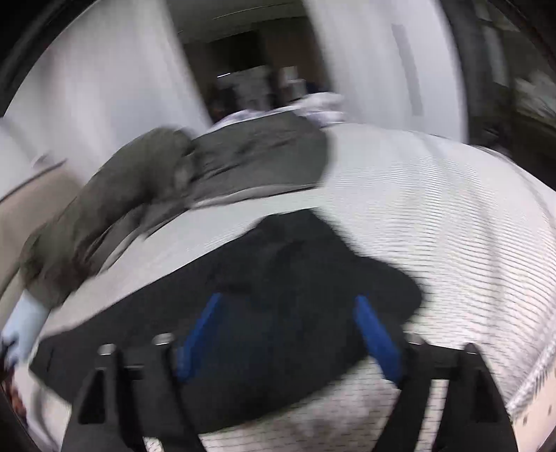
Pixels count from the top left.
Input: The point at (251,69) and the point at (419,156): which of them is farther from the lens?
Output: the point at (251,69)
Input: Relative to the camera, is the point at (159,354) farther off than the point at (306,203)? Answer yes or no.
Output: no
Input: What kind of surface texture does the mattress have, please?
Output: A fine, ribbed or quilted texture
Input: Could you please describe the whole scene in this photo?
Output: The photo looks across a bed with a white mattress, on which a black piece of fabric lies spread out in front of the gripper. A bunched-up dark grey cover lies further back, with some lighter fabric behind it. Pale curtains or panels and a dark opening are visible in the blurry background.
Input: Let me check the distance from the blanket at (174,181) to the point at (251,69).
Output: 3.033m
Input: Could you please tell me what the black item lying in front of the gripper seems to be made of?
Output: It seems to be made of soft fabric.
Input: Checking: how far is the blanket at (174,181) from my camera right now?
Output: 0.670m
